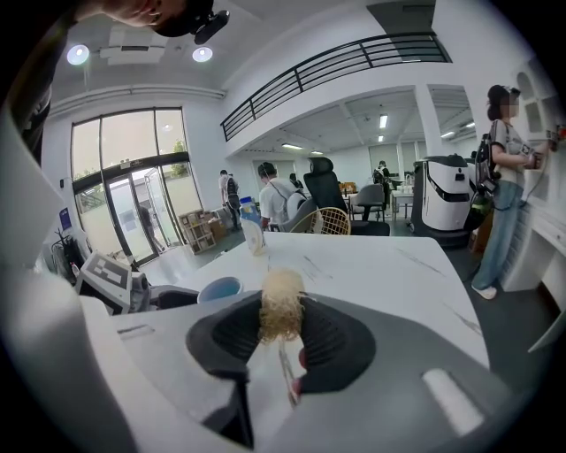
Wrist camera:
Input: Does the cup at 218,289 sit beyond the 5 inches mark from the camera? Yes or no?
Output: Yes.
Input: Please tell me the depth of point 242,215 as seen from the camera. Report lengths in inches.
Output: Roughly 16.1 inches.
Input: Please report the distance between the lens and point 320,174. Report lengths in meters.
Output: About 1.148 meters.
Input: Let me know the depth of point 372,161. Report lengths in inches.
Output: Roughly 184.7 inches from the viewpoint.
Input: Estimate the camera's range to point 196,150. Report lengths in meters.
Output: Point 196,150 sits about 3.361 meters away.
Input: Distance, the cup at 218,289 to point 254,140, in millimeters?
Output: roughly 4038 millimeters
